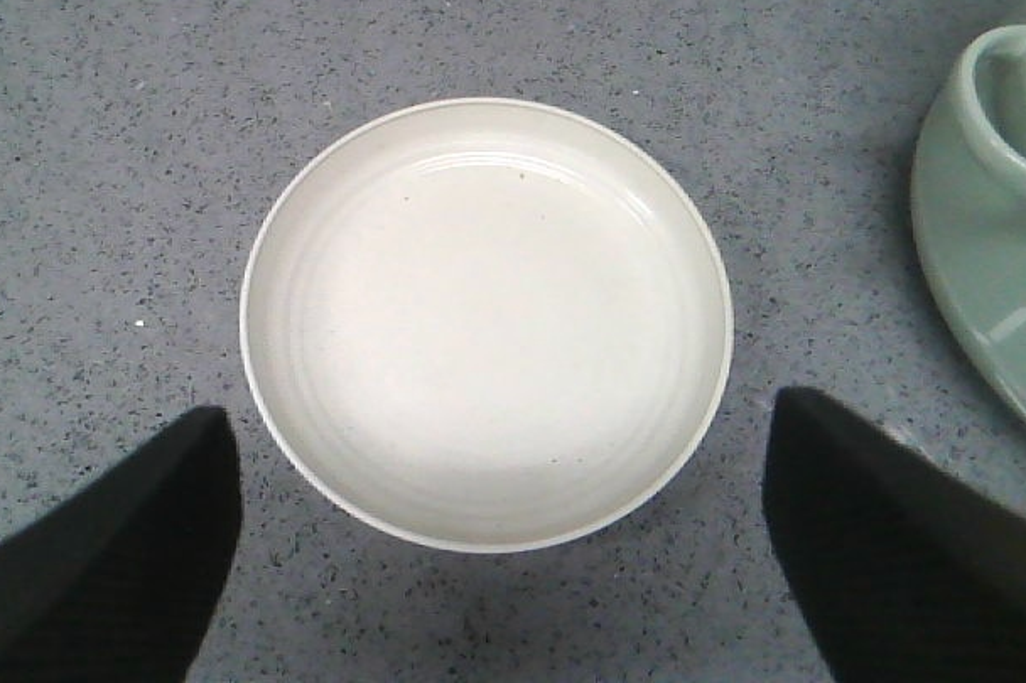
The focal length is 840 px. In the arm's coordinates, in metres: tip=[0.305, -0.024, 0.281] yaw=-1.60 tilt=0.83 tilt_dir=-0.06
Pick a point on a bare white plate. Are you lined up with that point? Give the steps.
Bare white plate: pixel (488, 316)
Spot straight below the gripper: (469, 574)
Gap right in the image ~ 0.006 m
Gap up in the image ~ 0.099 m
Image right, in the arm's axes = (cos(yaw), sin(yaw)) = (cos(-1.60), sin(-1.60)) = (-0.029, -1.000)
Image up, in the arm's axes = (-sin(yaw), cos(yaw)) = (1.000, -0.029)
Move = gap right * image right + gap up * image up = 0.006 * (-0.029, -1.000) + 0.099 * (1.000, -0.029) = (0.099, -0.009) m
Target = tip + move = (0.305, -0.024) + (0.099, -0.009) = (0.404, -0.033) m
Length of the move = sqrt(0.099**2 + (-0.009)**2) = 0.099 m
Lined up (within 0.02 m)? 0.099 >= 0.02, so no
